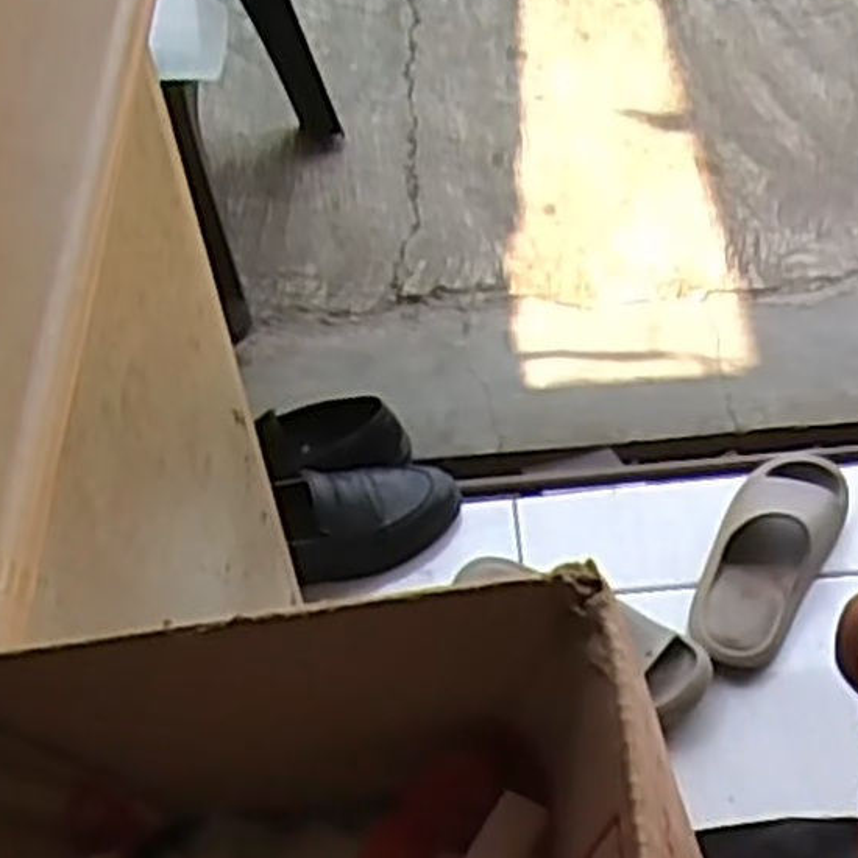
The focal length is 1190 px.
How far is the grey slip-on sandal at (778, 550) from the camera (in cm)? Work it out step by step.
Edges: (823, 457), (712, 664)
Physical size ≈ 23.9 cm
Size in pixels = √((823 - 712)² + (664 - 457)²) = 235 px
Depth = focal length × physical size / size in pixels = 1190 × 23.9 / 235 = 121.0 cm
